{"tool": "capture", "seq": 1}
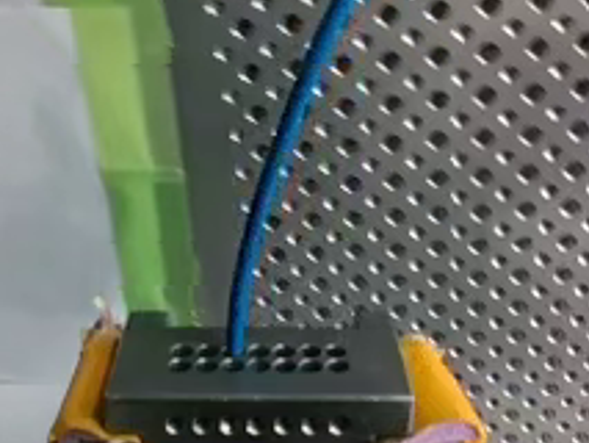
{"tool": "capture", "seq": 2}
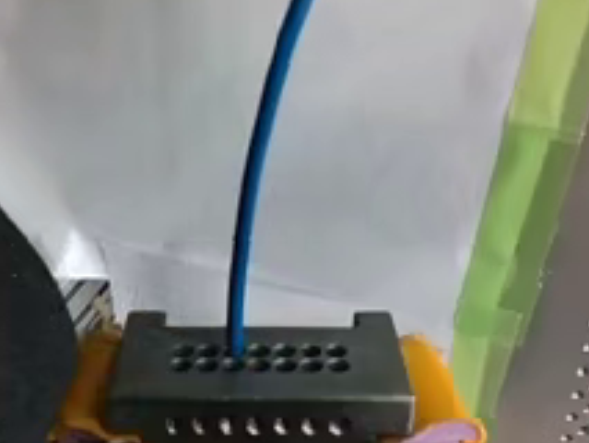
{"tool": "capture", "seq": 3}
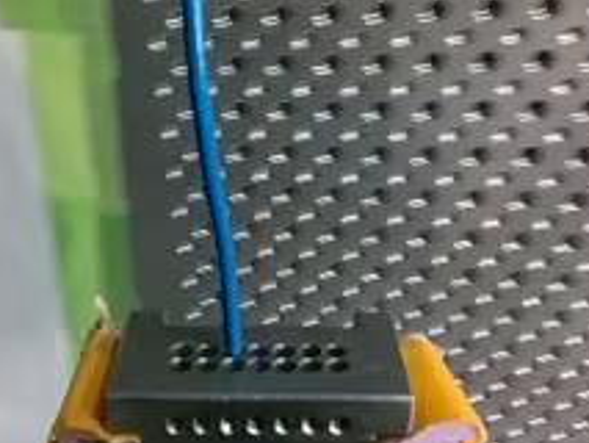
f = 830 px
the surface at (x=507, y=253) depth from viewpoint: 36.7cm
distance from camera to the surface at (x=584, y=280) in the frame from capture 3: 36.8cm
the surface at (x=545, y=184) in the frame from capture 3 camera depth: 34.9cm
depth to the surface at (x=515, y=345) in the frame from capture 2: 54.1cm
